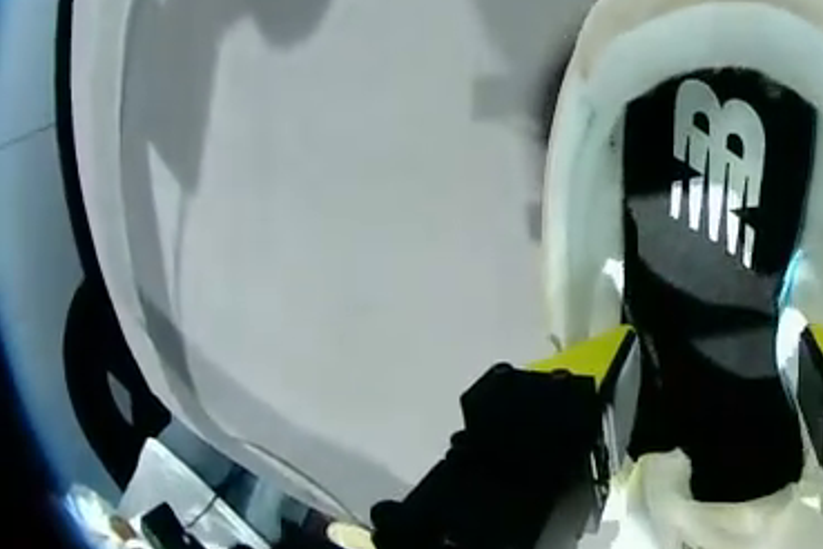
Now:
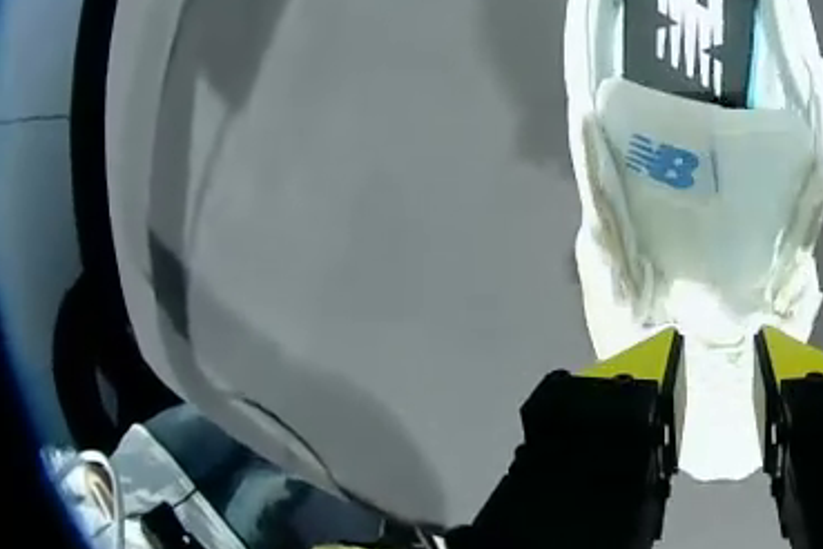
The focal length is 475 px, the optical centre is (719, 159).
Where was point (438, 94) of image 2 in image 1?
[398, 199]
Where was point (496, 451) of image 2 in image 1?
hidden
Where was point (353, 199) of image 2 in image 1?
[332, 300]
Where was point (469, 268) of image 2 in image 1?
[467, 374]
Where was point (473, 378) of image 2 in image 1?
hidden
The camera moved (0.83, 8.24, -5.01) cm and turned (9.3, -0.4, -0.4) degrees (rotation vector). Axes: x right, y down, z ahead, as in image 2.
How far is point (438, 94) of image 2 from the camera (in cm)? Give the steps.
Same point in image 1: (398, 199)
Lens distortion: too large to triangulate
Depth: about 22.8 cm
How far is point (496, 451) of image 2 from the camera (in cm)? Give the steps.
Same point in image 1: hidden, so can't triangulate
Depth: about 24.5 cm
